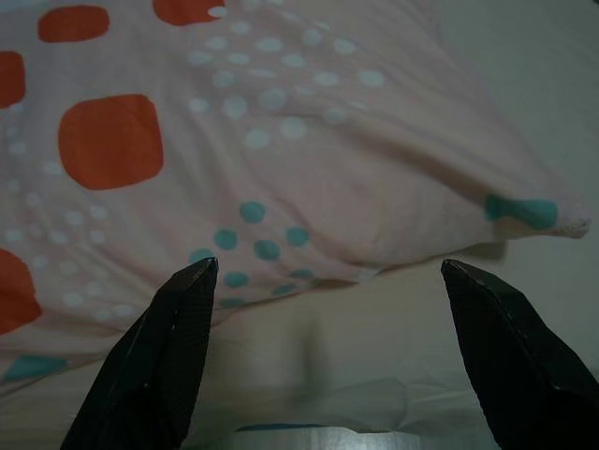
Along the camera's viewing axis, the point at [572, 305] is 0.32 m out.
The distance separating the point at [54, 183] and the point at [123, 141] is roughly 0.04 m.
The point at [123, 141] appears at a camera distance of 0.23 m.
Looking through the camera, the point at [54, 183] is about 0.22 m away.
